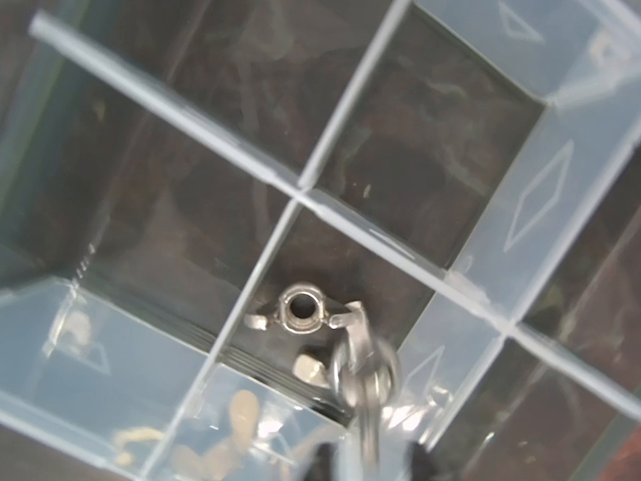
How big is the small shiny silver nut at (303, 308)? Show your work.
Real span: about 1.8 cm
Edge pixels: (277, 308), (325, 308)
Span in the image = 325 - 277 = 48 px
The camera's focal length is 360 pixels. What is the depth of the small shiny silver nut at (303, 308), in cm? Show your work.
Distance from the camera = focal length * real span / span in the image = 360 * 1.8 / 48 = 13.5 cm
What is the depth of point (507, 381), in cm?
16.5
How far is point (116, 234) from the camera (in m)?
0.14
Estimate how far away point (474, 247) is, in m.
0.14
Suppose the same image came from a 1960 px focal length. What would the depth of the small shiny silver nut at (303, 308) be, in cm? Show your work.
Distance from the camera = focal length * real span / span in the image = 1960 * 1.8 / 48 = 73.5 cm
